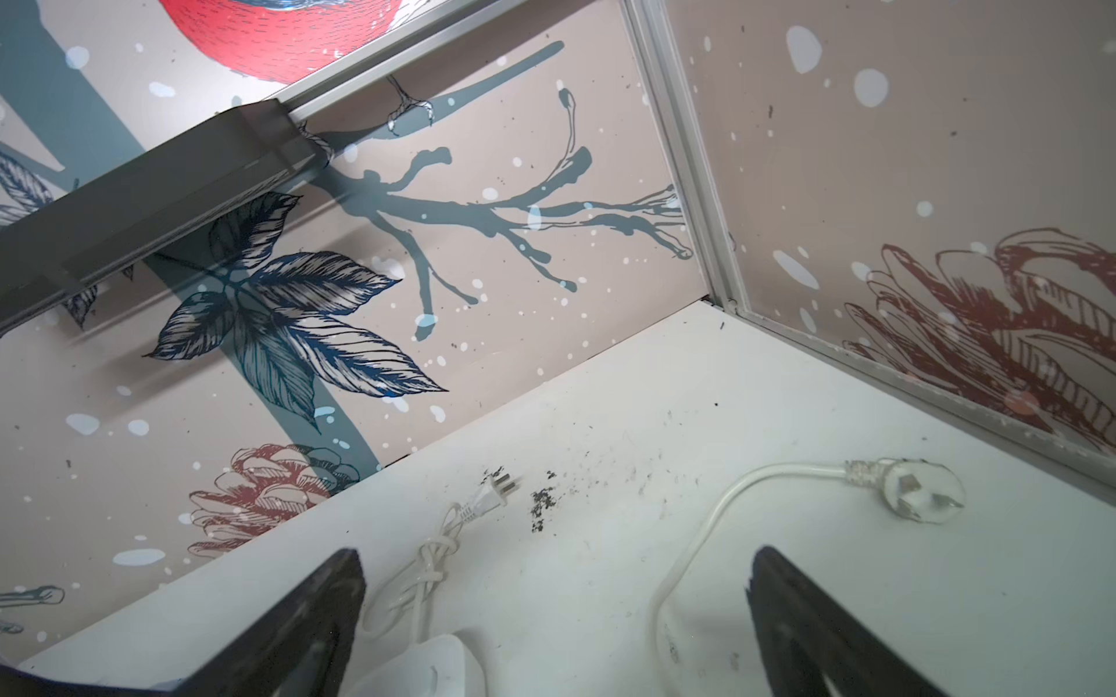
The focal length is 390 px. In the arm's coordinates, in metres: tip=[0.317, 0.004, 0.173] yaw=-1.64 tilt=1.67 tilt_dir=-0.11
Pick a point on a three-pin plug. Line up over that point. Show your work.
Three-pin plug: pixel (925, 491)
Where the gripper would land: below the picture
Error right in the picture ≈ 0.156 m
Error up in the picture ≈ 0.098 m
Picture right, in the arm's axes = (cos(yaw), sin(yaw)) = (cos(-1.64), sin(-1.64)) = (-0.069, -0.998)
Picture up, in the arm's axes = (-sin(yaw), cos(yaw)) = (0.998, -0.069)
Move = error right × picture right + error up × picture up = 0.156 × (-0.069, -0.998) + 0.098 × (0.998, -0.069) = (0.087, -0.162) m
Goal = tip + move = (0.317, 0.004) + (0.087, -0.162) = (0.404, -0.158) m
Length of the move = √(0.087² + (-0.162)²) = 0.184 m
Lined up before moving (within 0.02 m)? 0.184 ≥ 0.02, so no
